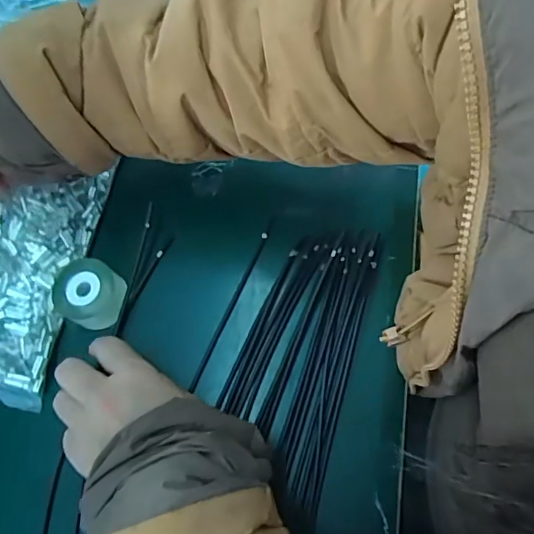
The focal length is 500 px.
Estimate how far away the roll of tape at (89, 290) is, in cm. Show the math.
Edge pixels: (56, 277), (121, 308)
Physical size ≈ 5.7 cm
Size in the image = √((121 − 56)² + (308 − 277)²) = 72 px
Depth = focal length × physical size ÷ size in the image = 500 × 5.7 ÷ 72 = 39.6 cm
